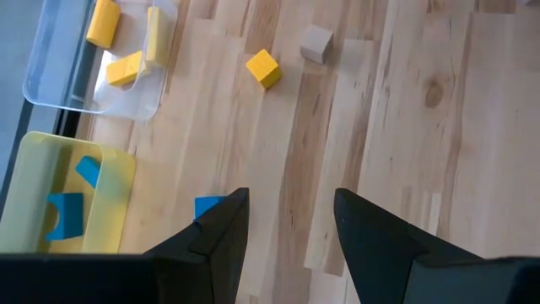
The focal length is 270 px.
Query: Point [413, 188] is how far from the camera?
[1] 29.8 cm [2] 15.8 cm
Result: [1]
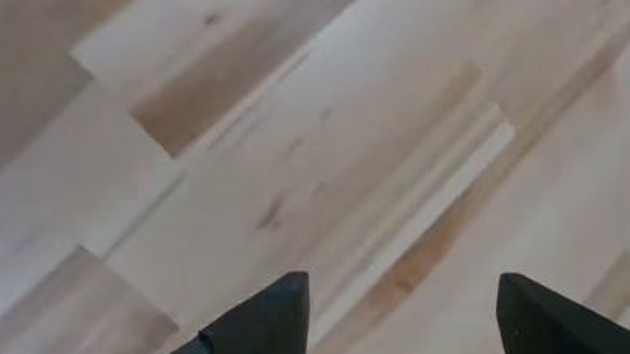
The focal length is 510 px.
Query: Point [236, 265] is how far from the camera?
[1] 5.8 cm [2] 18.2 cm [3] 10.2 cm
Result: [2]
